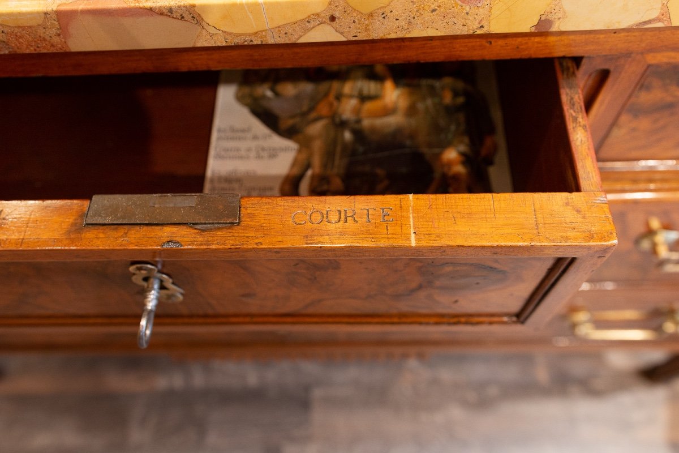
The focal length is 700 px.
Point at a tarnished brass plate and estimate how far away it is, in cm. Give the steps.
Pixel: (165, 208)
Edges: (87, 210), (240, 208)
Size in the image = √((240 − 87)² + (210 − 208)²) = 153 px
Actual size ≈ 7.9 cm
Distance from the camera = focal length × actual size / size in the image = 700 × 7.9 / 153 = 36.1 cm
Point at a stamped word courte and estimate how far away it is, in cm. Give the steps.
Pixel: (343, 216)
Edges: (291, 217), (391, 214)
Size in the image = √((391 − 291)² + (217 − 214)²) = 100 px
Actual size ≈ 5.1 cm
Distance from the camera = focal length × actual size / size in the image = 700 × 5.1 / 100 = 35.7 cm
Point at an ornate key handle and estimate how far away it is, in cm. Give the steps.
Pixel: (153, 296)
Edges: (145, 347), (155, 265)
Size in the image = √((155 − 145)² + (347 − 265)²) = 83 px
Actual size ≈ 4.7 cm
Distance from the camera = focal length × actual size / size in the image = 700 × 4.7 / 83 = 39.6 cm
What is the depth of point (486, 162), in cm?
50.1
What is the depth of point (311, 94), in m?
0.546
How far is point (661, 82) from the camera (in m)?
0.415
